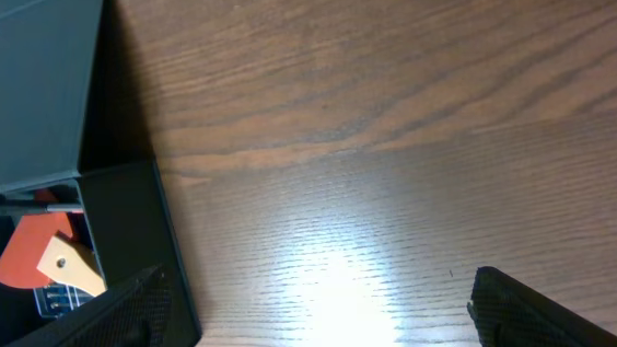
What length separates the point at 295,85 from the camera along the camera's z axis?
0.920 feet

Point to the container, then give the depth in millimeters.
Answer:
[37, 91], 298 millimeters

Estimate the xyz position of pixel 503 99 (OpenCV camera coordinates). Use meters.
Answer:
(0.136, -0.052, 0.241)

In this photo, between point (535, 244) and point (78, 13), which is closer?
point (535, 244)

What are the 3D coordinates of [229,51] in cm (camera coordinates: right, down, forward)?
(-6.5, -10.0, 29.0)

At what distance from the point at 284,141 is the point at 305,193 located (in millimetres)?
46

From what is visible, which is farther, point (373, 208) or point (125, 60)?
point (125, 60)

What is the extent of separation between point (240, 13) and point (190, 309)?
10.63 inches

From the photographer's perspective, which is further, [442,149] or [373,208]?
[373,208]

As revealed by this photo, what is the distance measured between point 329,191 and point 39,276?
11.49 inches

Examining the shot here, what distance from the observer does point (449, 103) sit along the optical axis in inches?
9.90

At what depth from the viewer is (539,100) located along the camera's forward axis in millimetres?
235

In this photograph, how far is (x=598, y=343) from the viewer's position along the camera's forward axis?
0.185ft

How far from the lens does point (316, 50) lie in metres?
0.271

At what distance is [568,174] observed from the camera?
239mm

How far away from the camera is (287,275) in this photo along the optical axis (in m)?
0.315

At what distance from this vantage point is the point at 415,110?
0.849 ft

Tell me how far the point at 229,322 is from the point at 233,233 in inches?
3.53
